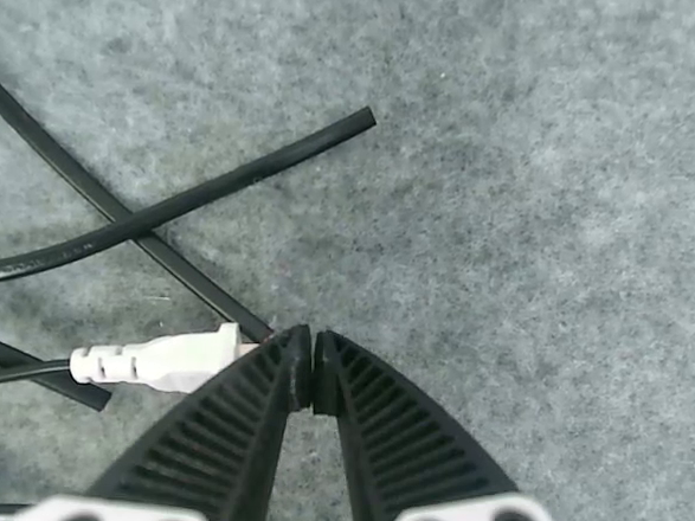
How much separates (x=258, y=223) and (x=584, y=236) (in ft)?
0.294

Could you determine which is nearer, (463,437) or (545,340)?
(463,437)

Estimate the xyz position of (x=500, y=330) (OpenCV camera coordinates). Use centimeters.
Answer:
(4.2, 1.9, 14.6)

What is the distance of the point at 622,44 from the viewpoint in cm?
14.8

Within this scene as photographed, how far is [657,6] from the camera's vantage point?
0.487ft

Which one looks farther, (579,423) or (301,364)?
(579,423)

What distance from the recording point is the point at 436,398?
0.479ft

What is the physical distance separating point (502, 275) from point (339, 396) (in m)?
0.062

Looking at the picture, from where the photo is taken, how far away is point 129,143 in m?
0.142

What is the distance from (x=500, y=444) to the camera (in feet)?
0.481

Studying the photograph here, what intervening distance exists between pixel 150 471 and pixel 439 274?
0.088 metres

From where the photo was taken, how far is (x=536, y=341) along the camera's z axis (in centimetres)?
14.7

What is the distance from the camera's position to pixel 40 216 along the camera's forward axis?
0.141 m

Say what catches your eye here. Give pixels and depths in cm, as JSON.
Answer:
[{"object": "white plug", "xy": [159, 362], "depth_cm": 12.4}]

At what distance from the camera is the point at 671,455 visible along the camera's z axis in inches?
5.85

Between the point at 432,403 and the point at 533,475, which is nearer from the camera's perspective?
the point at 432,403

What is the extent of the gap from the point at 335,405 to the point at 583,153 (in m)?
0.097

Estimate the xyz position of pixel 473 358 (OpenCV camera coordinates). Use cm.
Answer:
(3.4, 2.7, 14.6)
